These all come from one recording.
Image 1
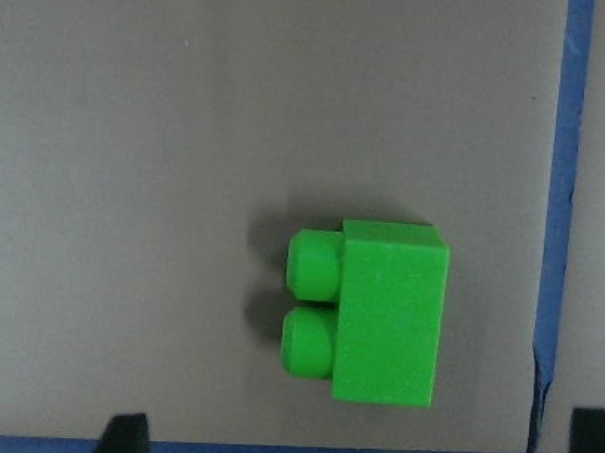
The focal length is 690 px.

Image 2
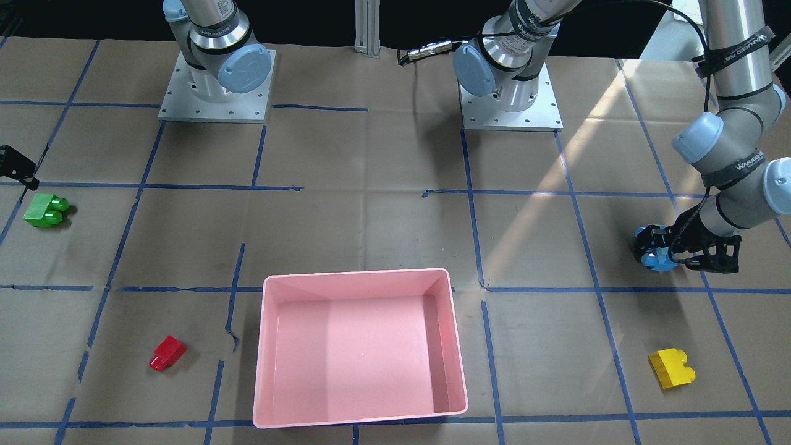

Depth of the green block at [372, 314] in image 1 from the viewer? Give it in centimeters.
25.3 cm

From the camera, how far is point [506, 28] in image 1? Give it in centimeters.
25.7 cm

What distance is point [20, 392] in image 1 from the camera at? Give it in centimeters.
30.2 cm

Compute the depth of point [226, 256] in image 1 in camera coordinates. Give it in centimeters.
28.4 cm

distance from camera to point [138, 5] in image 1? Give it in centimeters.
25.7 cm

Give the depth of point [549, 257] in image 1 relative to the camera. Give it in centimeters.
28.2 cm

